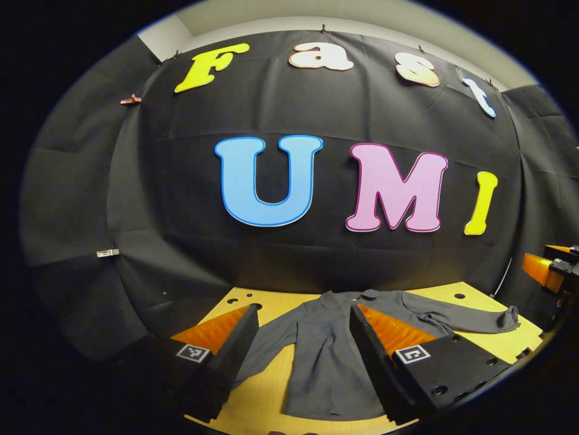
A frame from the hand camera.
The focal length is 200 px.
Is it the dark grey long-sleeved garment seen at column 321, row 356 or point column 222, row 164 that's farther from the camera? Reply in plain English.

Between the dark grey long-sleeved garment seen at column 321, row 356 and point column 222, row 164, the object deeper in the scene is point column 222, row 164.

Is it point column 438, row 345 or point column 283, row 234 that's farther from the camera? Reply in plain English.

Between point column 438, row 345 and point column 283, row 234, the object deeper in the scene is point column 283, row 234.

Is it point column 233, row 343 or point column 258, row 160 that's farther from the camera? Reply in plain English.

Between point column 233, row 343 and point column 258, row 160, the object deeper in the scene is point column 258, row 160.

Checking: how far is point column 468, row 184 from my camera right now in centimetres? Reply in plain English.

Point column 468, row 184 lies at roughly 46.9 centimeters from the camera.

